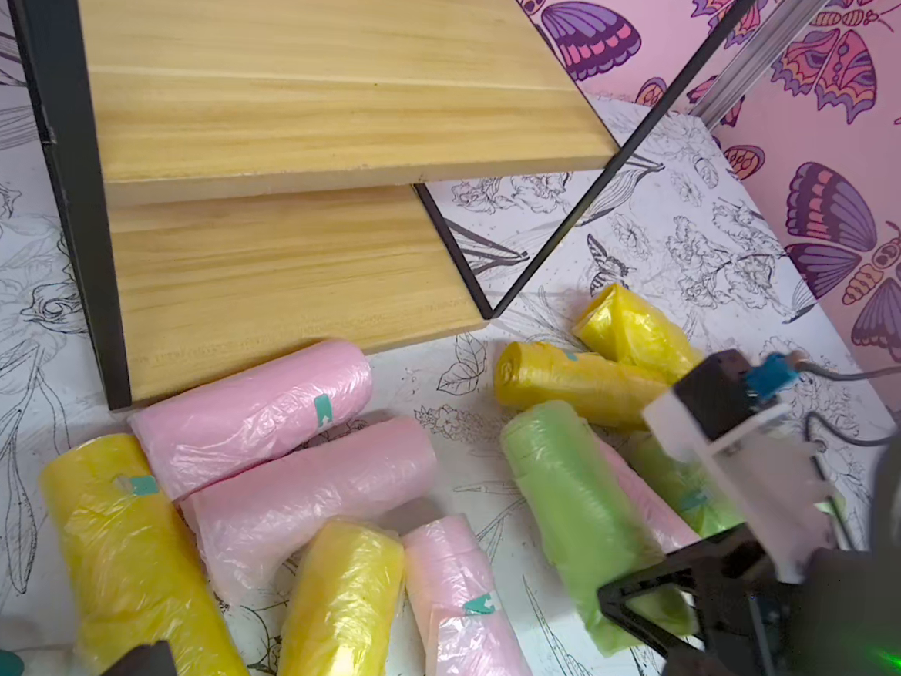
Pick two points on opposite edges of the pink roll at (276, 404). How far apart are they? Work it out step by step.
Actual span ≈ 13.6 cm
Edges: (148, 460), (367, 365)
Span in the image = √((367 − 148)² + (460 − 365)²) = 239 px
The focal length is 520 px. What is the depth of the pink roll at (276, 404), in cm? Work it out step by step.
Depth = focal length × actual span ÷ span in the image = 520 × 13.6 ÷ 239 = 29.6 cm
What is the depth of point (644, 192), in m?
0.667
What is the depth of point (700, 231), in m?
0.674
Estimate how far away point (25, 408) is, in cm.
29.6
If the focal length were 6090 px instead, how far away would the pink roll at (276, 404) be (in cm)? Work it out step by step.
Depth = focal length × actual span ÷ span in the image = 6090 × 13.6 ÷ 239 = 346.5 cm
